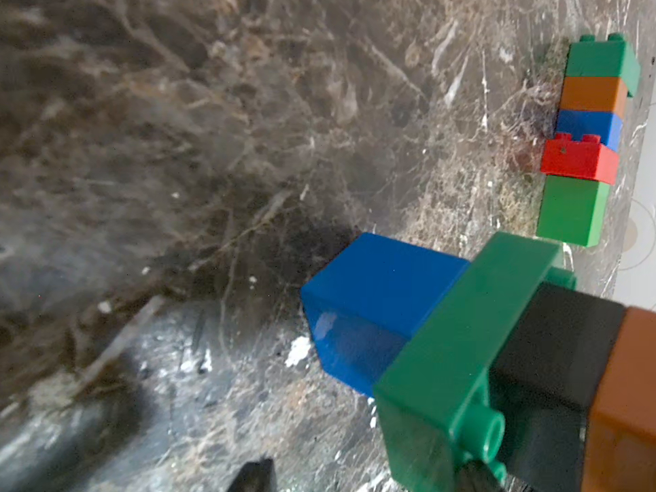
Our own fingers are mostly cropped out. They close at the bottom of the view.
shift to point the gripper at the orange brick seen at (595, 94) (centimeters)	right 14, up 3
vertical aim offset for the blue brick seen at (378, 290), gripper frame (centimeters)	up 2
L/R of the green oblong brick seen at (437, 415) w.r.t. gripper	right
depth to the blue brick seen at (378, 290) (centimeters)	12
